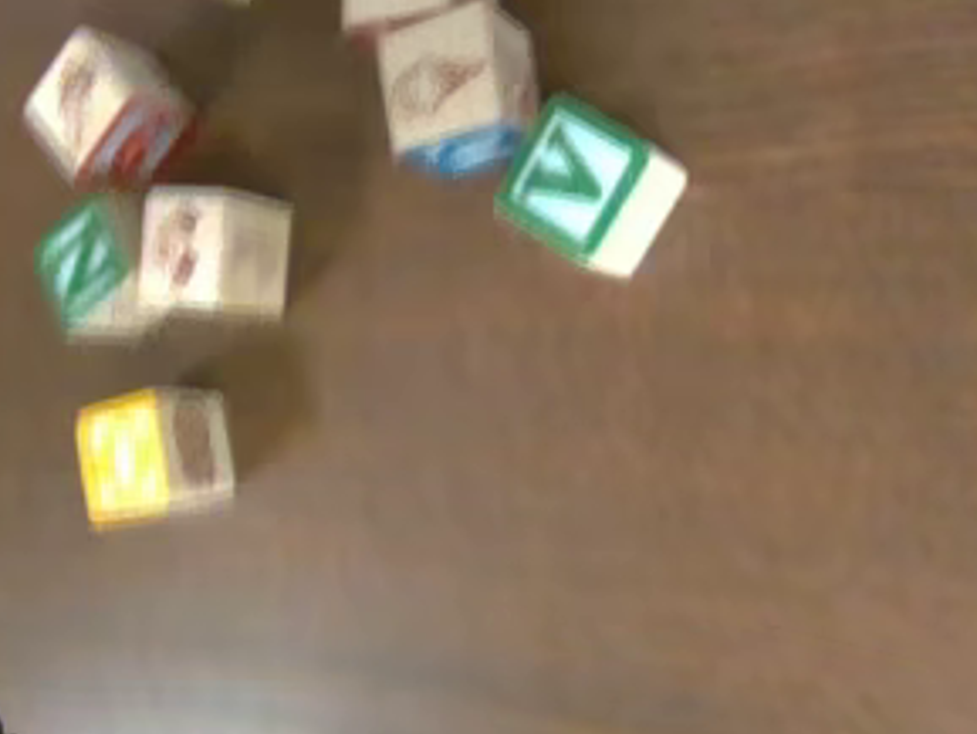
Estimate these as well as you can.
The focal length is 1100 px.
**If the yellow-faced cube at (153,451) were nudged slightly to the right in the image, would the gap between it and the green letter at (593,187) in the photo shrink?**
yes

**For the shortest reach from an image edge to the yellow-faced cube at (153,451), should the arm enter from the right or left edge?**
left

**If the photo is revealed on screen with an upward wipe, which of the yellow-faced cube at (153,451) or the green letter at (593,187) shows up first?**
the yellow-faced cube

